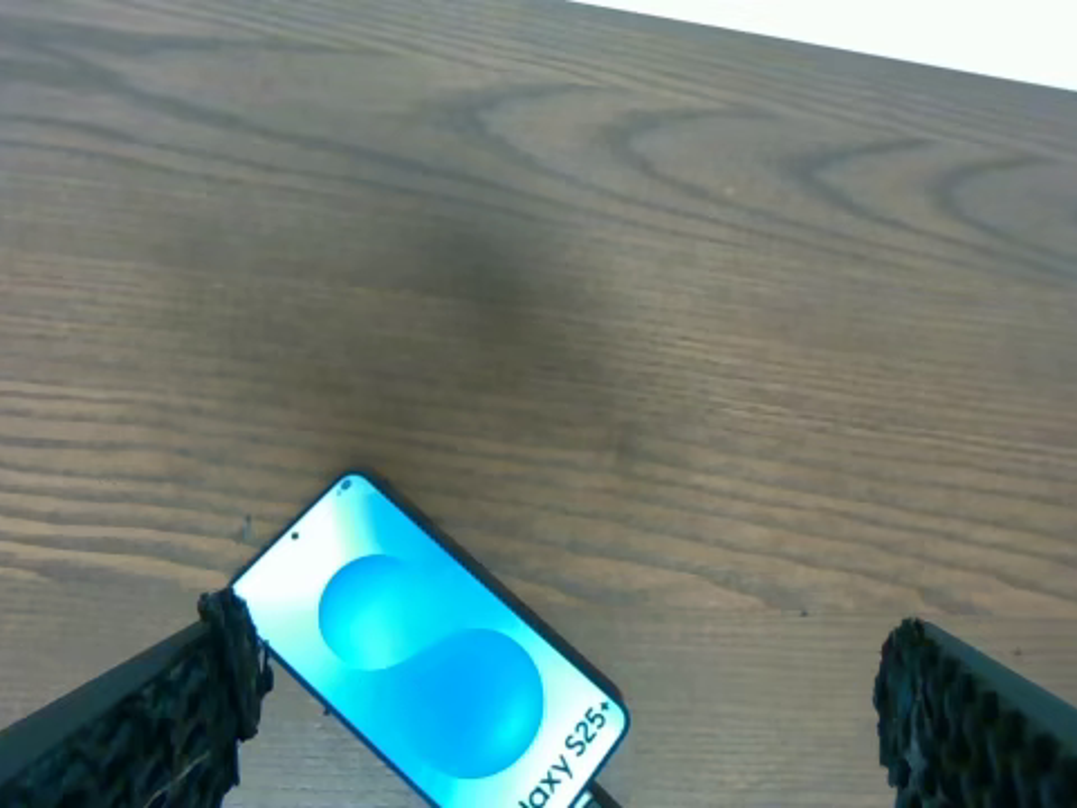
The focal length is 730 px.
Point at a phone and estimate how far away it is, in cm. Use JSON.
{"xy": [458, 685], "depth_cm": 28.6}
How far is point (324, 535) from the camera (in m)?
0.30
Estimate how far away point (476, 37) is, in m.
0.42
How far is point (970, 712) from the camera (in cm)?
7.6
